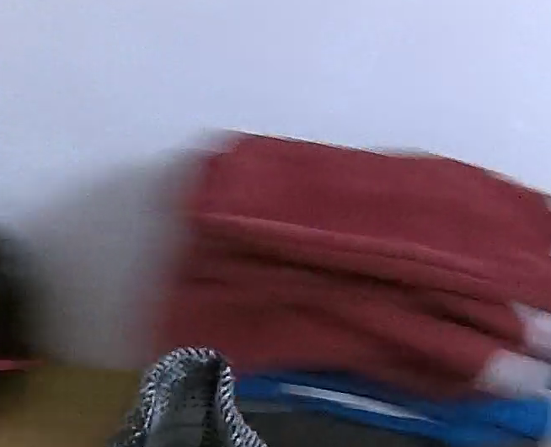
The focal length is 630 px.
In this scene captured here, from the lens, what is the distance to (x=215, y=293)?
449 mm

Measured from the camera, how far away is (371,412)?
407mm

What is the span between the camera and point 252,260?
1.439ft

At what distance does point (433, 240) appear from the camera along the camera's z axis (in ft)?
1.376

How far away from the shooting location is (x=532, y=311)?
1.339 feet

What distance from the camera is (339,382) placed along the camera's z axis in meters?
0.421

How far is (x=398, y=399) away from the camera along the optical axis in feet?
1.360
